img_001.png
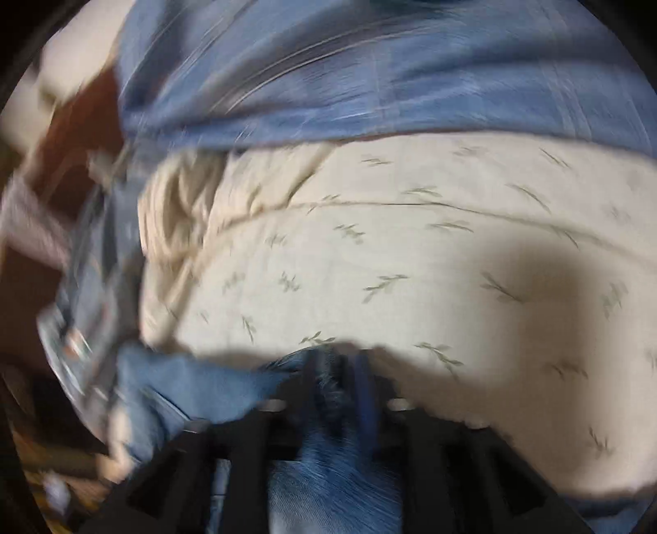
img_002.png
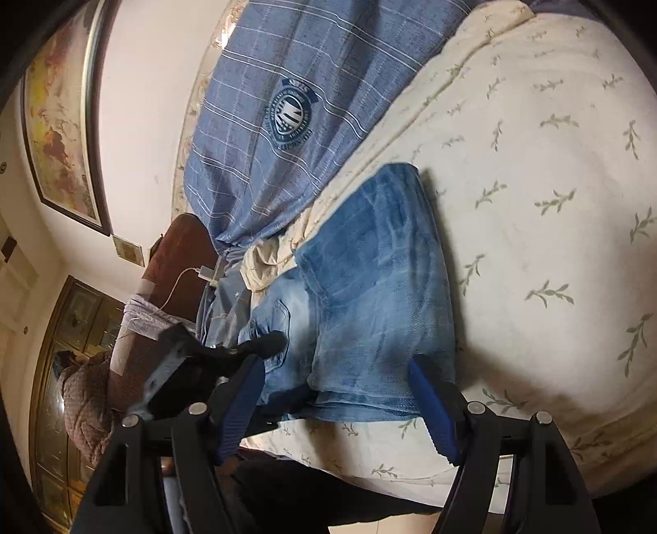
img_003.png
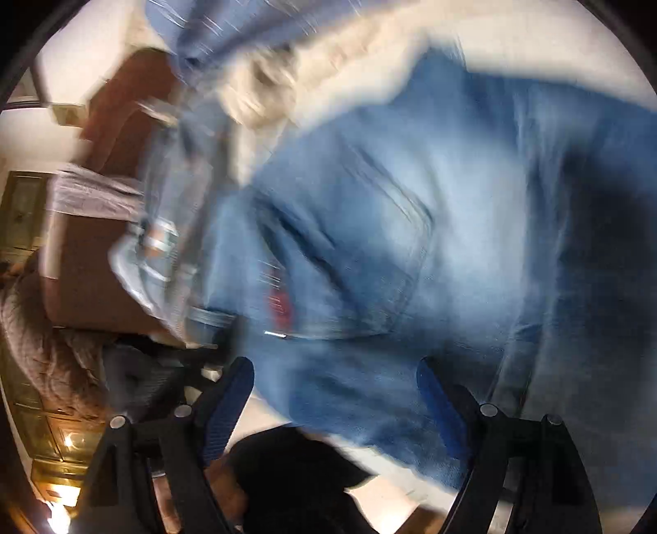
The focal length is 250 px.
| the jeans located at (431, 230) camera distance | 4.7 in |
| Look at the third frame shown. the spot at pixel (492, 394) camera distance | 3.6 in |
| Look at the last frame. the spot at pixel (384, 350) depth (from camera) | 5.3 in |
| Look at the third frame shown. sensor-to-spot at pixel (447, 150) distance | 4.3 in |
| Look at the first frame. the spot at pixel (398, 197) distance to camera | 6.4 in |
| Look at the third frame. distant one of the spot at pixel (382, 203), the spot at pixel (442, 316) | the spot at pixel (382, 203) |
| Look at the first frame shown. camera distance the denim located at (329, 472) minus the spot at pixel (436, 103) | -1.9 in |
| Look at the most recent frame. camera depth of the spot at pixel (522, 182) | 3.3 in |
